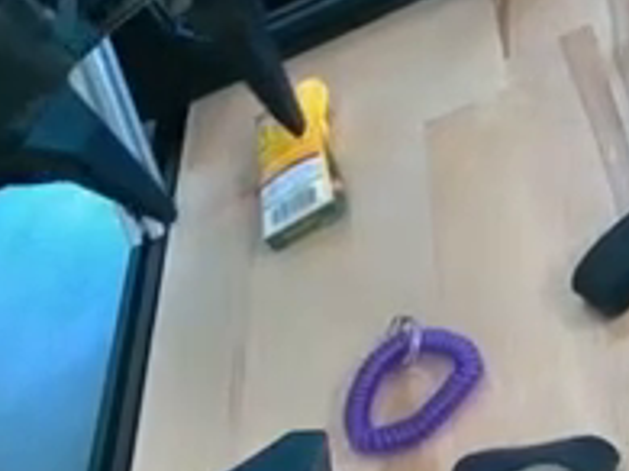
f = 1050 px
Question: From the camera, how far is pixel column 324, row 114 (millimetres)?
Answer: 523

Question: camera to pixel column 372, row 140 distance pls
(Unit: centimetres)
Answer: 50.1

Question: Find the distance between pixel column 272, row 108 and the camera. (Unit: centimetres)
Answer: 44.7

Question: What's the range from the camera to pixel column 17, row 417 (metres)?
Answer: 1.917

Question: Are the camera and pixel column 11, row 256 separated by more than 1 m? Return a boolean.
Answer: True

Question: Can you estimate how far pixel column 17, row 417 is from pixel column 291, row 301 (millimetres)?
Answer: 1573

